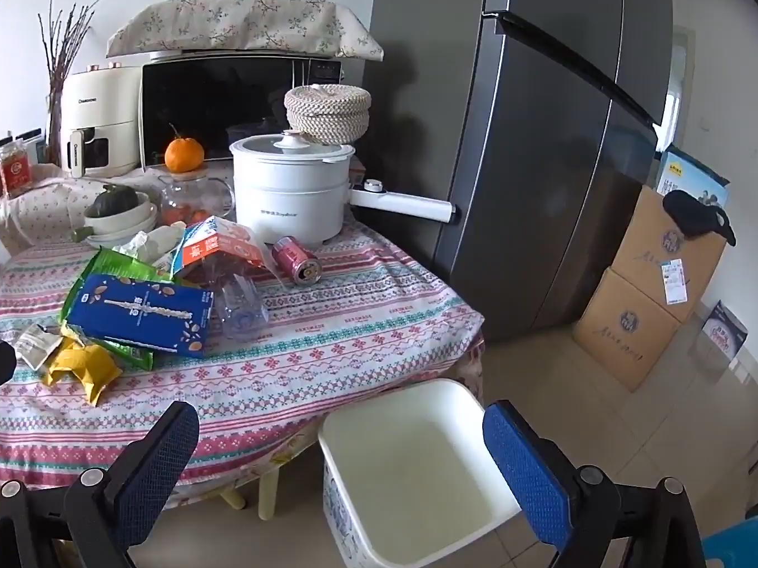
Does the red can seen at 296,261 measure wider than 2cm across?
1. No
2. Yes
2

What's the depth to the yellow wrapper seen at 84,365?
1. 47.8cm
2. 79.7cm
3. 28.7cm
3

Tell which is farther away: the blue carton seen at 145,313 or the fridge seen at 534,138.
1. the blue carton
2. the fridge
2

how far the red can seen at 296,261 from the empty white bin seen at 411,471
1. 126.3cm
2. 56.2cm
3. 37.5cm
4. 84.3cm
3

